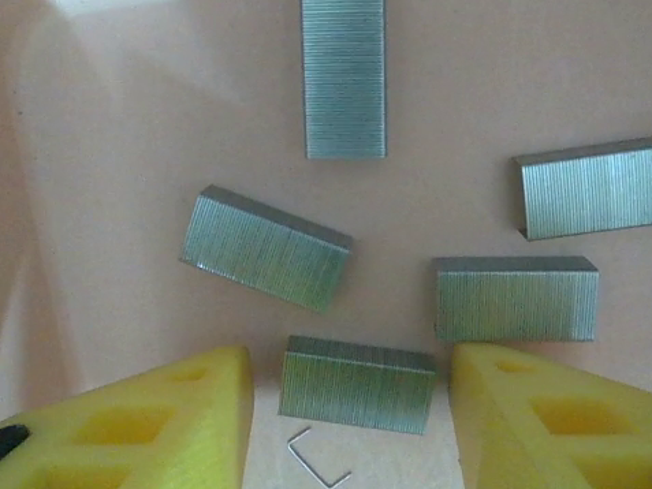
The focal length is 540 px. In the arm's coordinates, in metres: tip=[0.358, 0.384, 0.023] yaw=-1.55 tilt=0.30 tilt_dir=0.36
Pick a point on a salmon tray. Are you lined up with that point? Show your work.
Salmon tray: at (111, 140)
Going straight down, the gripper lands at: (352, 369)
Offset right in the picture ~ -0.039 m
Offset up in the picture ~ 0.042 m
Picture right, in the arm's axes = (cos(yaw), sin(yaw)) = (cos(-1.55), sin(-1.55)) = (0.021, -1.000)
Picture up, in the arm's axes = (-sin(yaw), cos(yaw)) = (1.000, 0.021)
Move = offset right * picture right + offset up * picture up = -0.039 * (0.021, -1.000) + 0.042 * (1.000, 0.021) = (0.041, 0.040) m
Goal = tip + move = (0.358, 0.384) + (0.041, 0.040) = (0.399, 0.424) m
Length of the move = sqrt(0.041**2 + 0.040**2) = 0.057 m
Lined up (within 0.02 m)? 0.057 >= 0.02, so no
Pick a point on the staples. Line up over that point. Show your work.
Staples: at (345, 70)
Going straight down, the gripper lands at: (352, 369)
Offset right in the picture ~ 0.001 m
Offset up in the picture ~ 0.052 m
Picture right, in the arm's axes = (cos(yaw), sin(yaw)) = (cos(-1.55), sin(-1.55)) = (0.021, -1.000)
Picture up, in the arm's axes = (-sin(yaw), cos(yaw)) = (1.000, 0.021)
Move = offset right * picture right + offset up * picture up = 0.001 * (0.021, -1.000) + 0.052 * (1.000, 0.021) = (0.052, 0.000) m
Goal = tip + move = (0.358, 0.384) + (0.052, 0.000) = (0.410, 0.384) m
Length of the move = sqrt(0.052**2 + 0.000**2) = 0.052 m
Lined up to begin with (within 0.02 m)? 0.052 >= 0.02, so no
